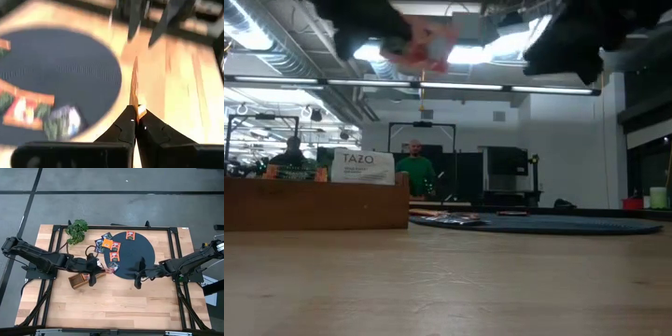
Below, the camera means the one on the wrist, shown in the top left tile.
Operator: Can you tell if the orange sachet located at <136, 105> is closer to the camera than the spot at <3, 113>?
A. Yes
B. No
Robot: A
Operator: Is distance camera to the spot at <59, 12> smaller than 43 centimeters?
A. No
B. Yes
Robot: A
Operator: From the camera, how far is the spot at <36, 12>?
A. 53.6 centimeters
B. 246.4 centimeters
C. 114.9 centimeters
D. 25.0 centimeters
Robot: A
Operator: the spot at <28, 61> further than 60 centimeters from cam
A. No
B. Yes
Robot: A
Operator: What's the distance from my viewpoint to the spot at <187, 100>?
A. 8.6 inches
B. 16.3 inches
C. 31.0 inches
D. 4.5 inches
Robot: B
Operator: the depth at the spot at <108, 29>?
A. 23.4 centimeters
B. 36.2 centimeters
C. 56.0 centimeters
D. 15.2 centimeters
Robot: C
